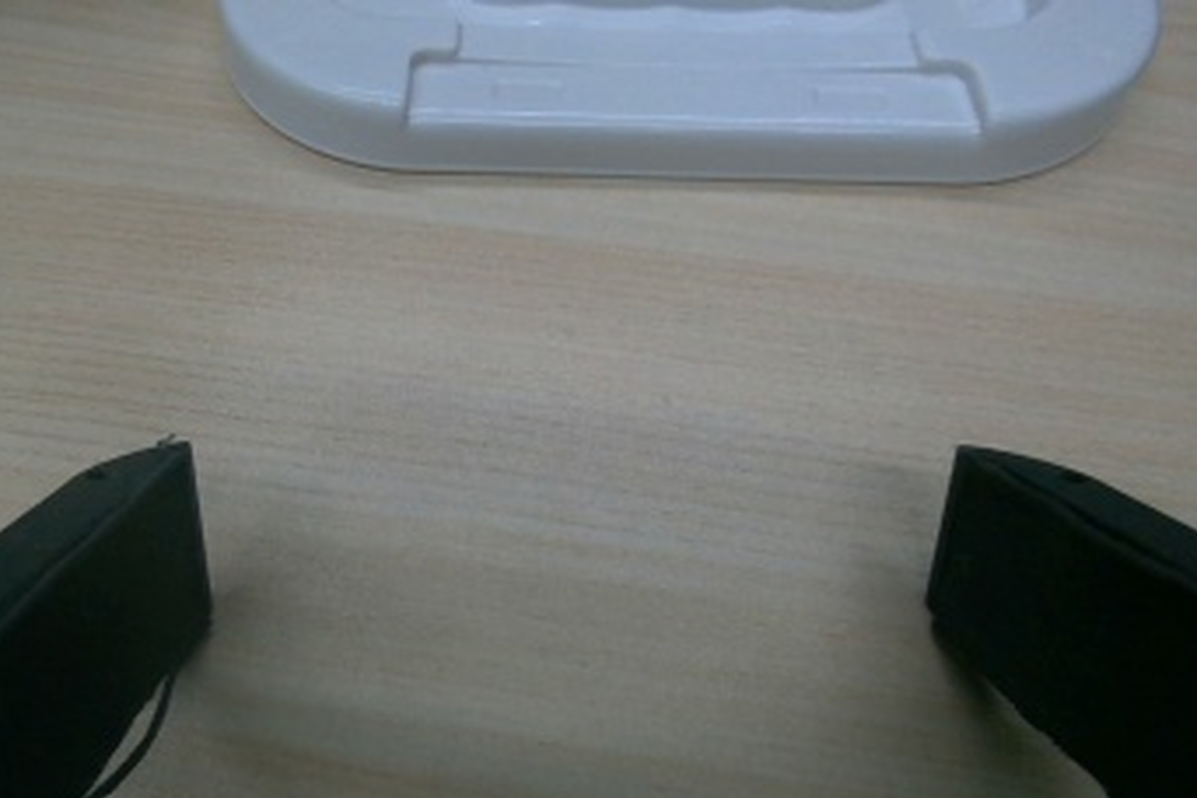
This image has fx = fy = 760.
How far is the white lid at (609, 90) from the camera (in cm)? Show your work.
Real size: about 14.9 cm
Edge pixels: (239, 90), (1125, 90)
Apparent size = 1125 - 239 = 886 px
Depth = focal length * real size / apparent size = 760 * 14.9 / 886 = 12.8 cm
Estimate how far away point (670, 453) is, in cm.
10.7
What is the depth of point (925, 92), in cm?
12.5
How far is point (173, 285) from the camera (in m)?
0.121
